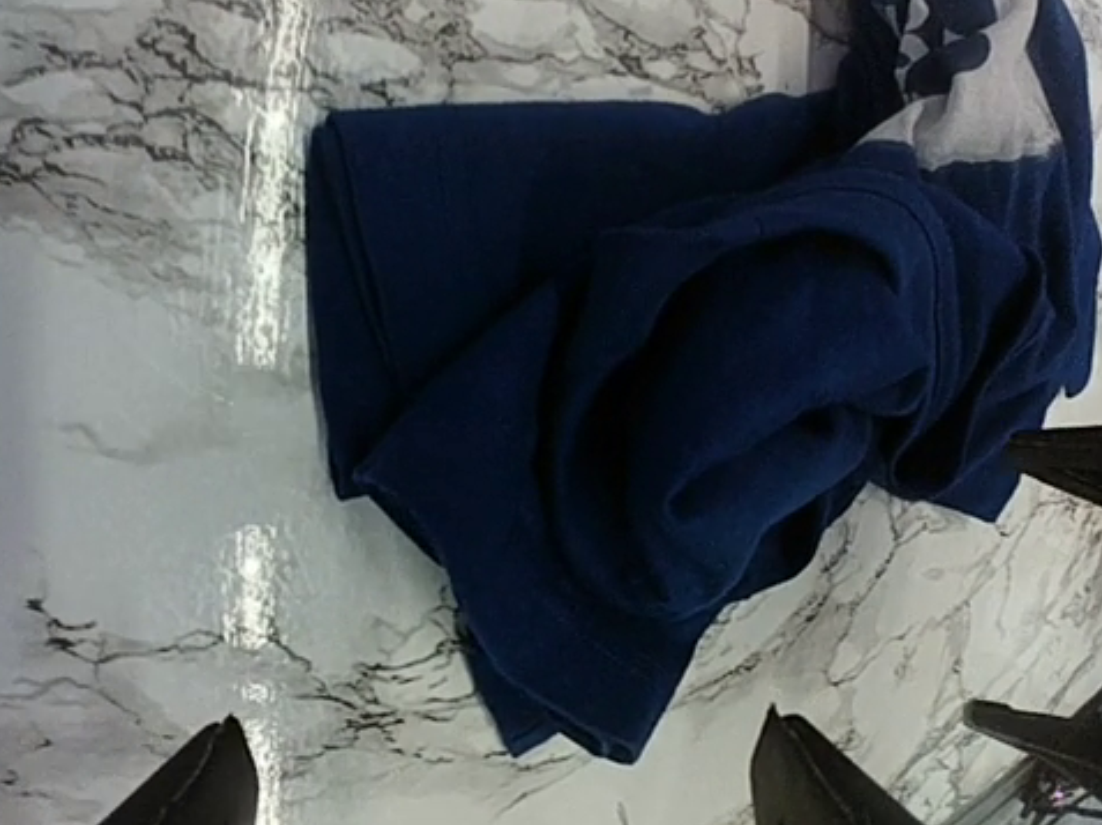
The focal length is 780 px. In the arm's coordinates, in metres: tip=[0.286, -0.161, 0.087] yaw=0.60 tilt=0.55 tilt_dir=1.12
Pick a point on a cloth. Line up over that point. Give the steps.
Cloth: at (629, 340)
Spot straight below the gripper: (328, 553)
Gap right in the image ≈ 0.054 m
Gap up in the image ≈ 0.047 m
Image right, in the arm's axes = (cos(yaw), sin(yaw)) = (cos(0.60), sin(0.60)) = (0.825, 0.565)
Image up, in the arm's axes = (-sin(yaw), cos(yaw)) = (-0.565, 0.825)
Move = gap right · image right + gap up · image up = 0.054 · (0.825, 0.565) + 0.047 · (-0.565, 0.825) = (0.018, 0.069) m
Goal = tip + move = (0.286, -0.161) + (0.018, 0.069) = (0.304, -0.092) m
Distance to move = √(0.018² + 0.069²) = 0.071 m
Already lined up (within 0.02 m)? 0.071 ≥ 0.02, so no
